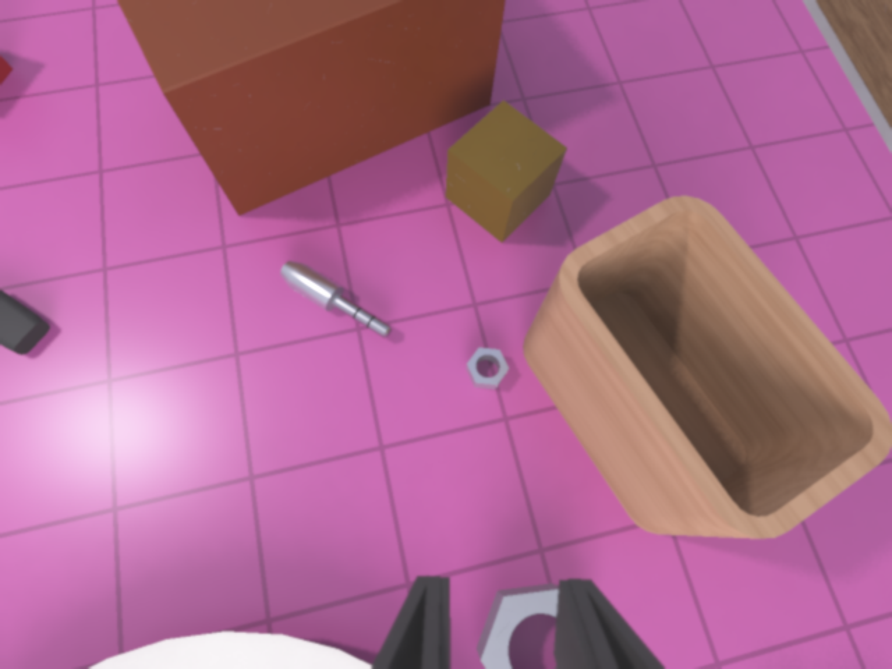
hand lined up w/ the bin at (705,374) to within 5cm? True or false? False
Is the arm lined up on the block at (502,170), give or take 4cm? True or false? False
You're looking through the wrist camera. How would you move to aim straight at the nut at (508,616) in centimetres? 1.4cm to the right and 8.0cm down
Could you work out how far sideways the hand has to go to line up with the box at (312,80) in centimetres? 6.2cm to the left
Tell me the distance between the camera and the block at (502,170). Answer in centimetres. 24.0cm
